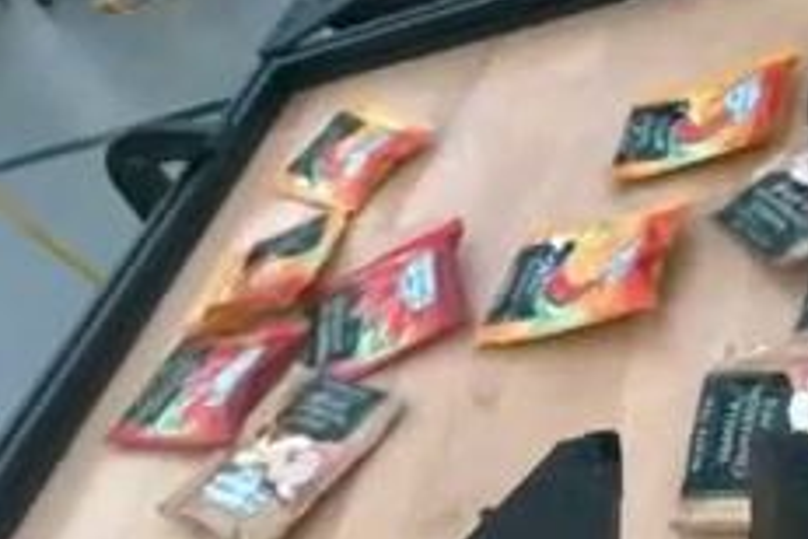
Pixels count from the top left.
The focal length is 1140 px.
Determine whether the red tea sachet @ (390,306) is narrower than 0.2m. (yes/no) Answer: yes
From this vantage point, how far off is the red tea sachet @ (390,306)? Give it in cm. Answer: I'd estimate 44.4cm.
